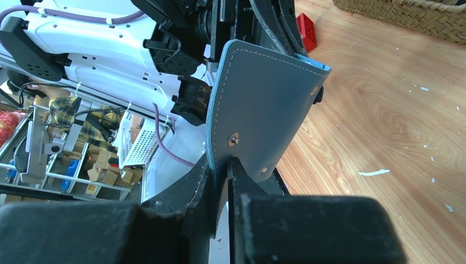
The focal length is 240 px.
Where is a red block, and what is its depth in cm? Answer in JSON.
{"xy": [305, 22], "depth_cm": 41.7}
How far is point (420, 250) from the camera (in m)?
0.214
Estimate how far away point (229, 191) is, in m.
0.094
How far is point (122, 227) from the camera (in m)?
0.035
